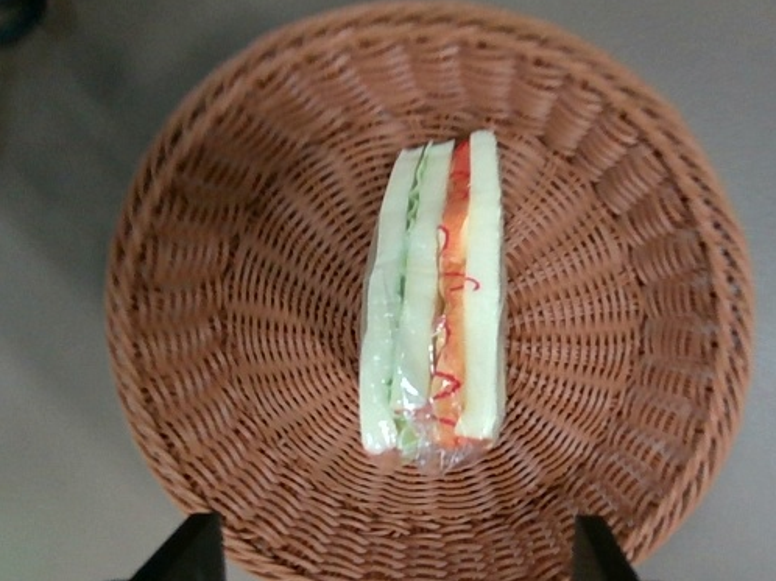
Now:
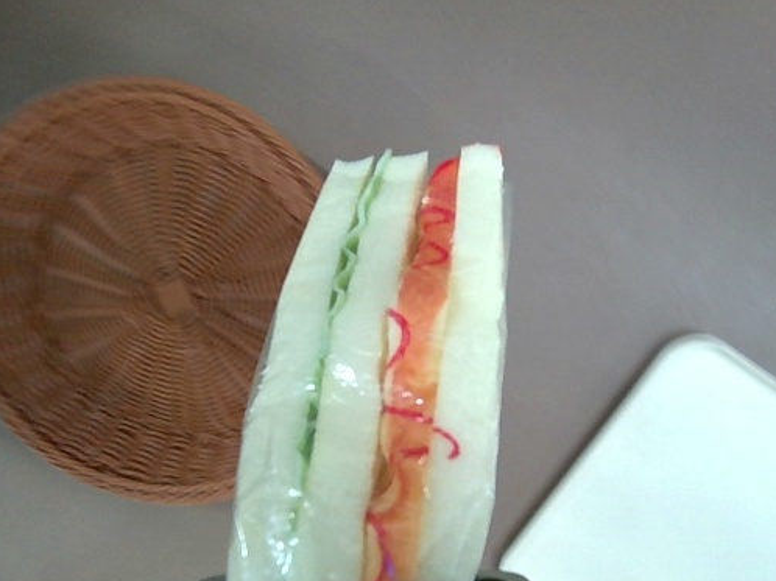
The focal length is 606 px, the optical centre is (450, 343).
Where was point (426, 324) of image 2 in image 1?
moved
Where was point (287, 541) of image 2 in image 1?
moved
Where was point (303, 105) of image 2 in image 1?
[705, 147]
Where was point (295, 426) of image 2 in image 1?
moved
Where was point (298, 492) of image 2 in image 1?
moved
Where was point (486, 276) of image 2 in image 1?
moved
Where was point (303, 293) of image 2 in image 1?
moved
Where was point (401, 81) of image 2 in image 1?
out of view
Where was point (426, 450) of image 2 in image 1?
moved
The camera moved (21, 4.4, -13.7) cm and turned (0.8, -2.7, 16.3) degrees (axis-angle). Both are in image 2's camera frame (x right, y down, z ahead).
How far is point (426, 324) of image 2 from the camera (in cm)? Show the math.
Same point in image 1: it moved, so can't triangulate
Depth by eye ≈ 13.9 cm
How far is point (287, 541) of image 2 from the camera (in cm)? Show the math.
Same point in image 1: it moved, so can't triangulate
Depth by eye ≈ 11.6 cm
